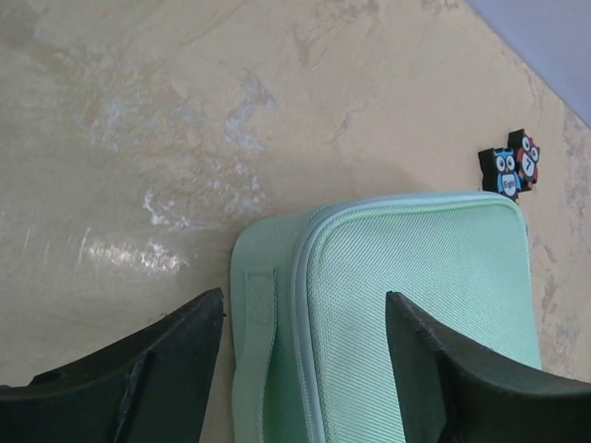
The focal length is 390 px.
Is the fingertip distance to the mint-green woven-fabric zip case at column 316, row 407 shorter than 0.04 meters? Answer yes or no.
No
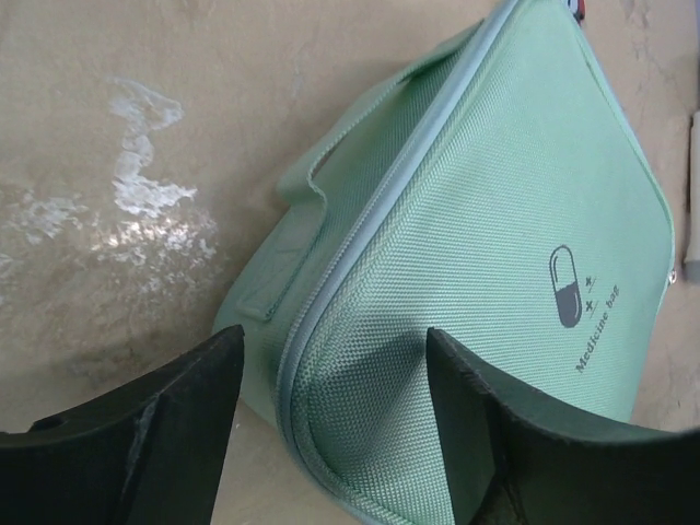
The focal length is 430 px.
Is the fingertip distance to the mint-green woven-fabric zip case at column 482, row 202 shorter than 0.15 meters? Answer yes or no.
Yes
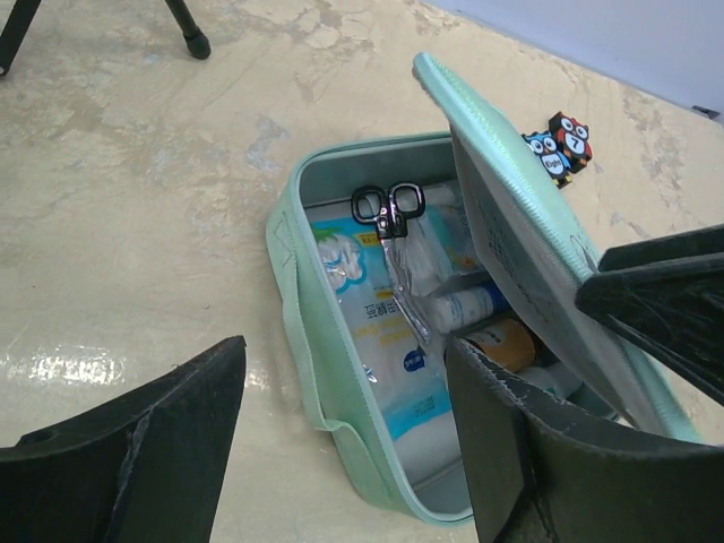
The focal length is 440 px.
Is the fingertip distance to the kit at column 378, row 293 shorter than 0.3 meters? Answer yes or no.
Yes
